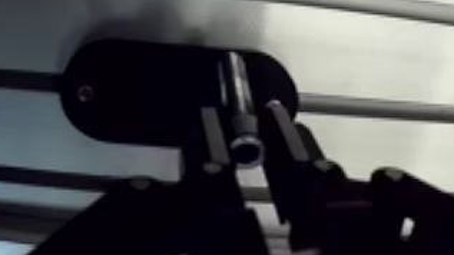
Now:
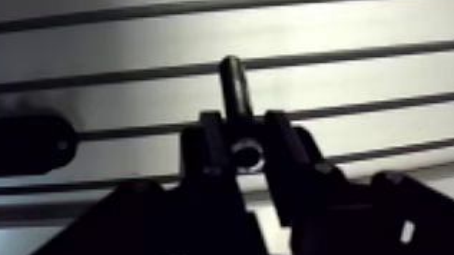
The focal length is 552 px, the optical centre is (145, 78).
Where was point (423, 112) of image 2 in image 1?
out of view
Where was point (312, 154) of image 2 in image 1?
on the gripper
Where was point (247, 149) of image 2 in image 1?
on the gripper
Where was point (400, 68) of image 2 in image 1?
out of view
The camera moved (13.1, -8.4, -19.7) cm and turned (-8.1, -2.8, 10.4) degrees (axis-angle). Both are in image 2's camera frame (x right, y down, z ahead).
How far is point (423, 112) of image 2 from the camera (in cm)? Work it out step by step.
Match in image 1: out of view, so can't triangulate
Estimated depth ~ 43.1 cm
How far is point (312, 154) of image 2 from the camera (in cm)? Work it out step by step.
Match in image 1: it moves with the camera, so can't triangulate
Estimated depth ~ 15.0 cm
